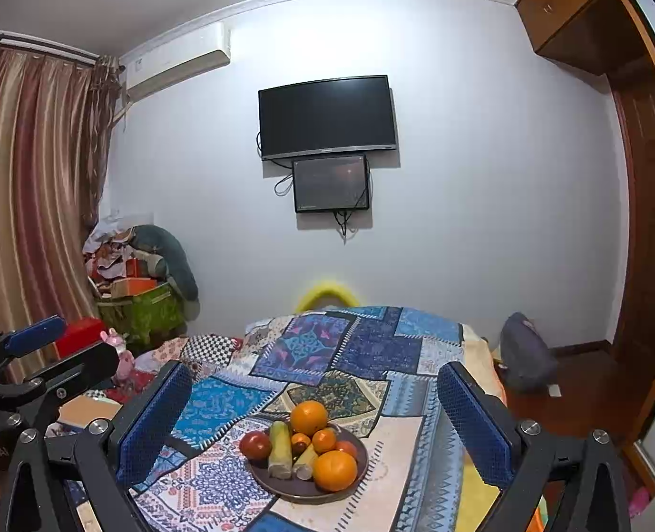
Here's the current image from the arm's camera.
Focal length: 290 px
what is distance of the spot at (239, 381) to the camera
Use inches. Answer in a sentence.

The distance between the lens and the spot at (239, 381) is 27.2 inches.

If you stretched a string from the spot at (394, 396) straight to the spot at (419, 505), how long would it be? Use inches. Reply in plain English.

Straight-line distance, the spot at (394, 396) to the spot at (419, 505): 11.3 inches.

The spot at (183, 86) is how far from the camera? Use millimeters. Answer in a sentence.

The z-distance from the camera to the spot at (183, 86) is 1557 millimeters.

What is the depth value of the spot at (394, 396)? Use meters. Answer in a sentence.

In this image, the depth of the spot at (394, 396) is roughly 0.575 meters.

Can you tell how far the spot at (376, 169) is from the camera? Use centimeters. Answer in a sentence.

The distance from the camera to the spot at (376, 169) is 149.7 centimeters.

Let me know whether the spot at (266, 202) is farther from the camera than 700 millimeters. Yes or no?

Yes

